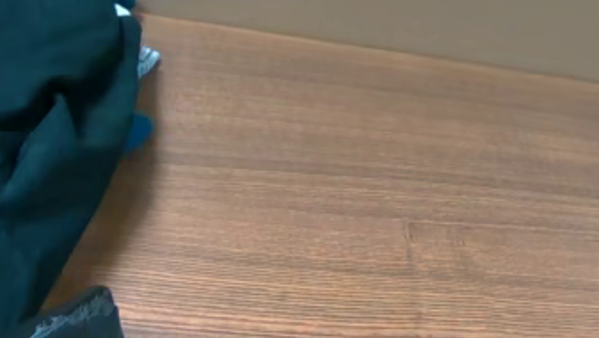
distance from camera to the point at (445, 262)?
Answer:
36.2 centimetres
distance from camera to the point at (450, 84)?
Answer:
56.5 centimetres
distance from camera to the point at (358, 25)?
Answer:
59.7 centimetres
